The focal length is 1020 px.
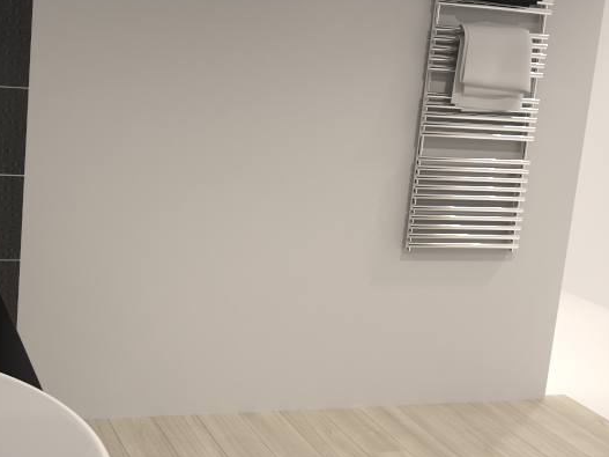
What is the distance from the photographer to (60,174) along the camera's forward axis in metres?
3.27

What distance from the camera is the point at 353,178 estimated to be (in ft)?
12.1

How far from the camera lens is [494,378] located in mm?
4131

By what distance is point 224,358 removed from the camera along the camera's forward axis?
365cm

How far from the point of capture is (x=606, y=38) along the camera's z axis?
5.90 m

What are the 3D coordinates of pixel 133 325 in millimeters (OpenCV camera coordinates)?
(-587, 334, 3484)

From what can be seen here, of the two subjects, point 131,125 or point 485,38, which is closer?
point 131,125

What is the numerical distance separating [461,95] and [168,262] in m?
1.20

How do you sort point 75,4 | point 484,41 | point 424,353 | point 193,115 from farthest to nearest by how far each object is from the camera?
point 424,353 > point 484,41 > point 193,115 > point 75,4

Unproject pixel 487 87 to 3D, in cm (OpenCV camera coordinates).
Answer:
(65, -50, 372)

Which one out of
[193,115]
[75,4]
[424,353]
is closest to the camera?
[75,4]

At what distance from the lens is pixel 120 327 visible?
347 centimetres

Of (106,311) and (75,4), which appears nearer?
(75,4)

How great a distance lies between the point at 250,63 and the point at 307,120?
297 mm

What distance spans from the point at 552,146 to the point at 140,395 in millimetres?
1812

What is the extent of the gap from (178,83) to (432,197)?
3.42ft

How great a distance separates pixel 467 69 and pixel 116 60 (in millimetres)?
1243

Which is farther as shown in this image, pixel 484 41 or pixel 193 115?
pixel 484 41

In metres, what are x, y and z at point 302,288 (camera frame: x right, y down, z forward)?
(-0.01, 0.22, 3.71)

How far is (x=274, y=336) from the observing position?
3.71 metres

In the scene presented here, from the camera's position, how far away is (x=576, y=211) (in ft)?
20.1

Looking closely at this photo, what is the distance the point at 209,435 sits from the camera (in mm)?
3483

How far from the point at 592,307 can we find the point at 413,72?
2.68m
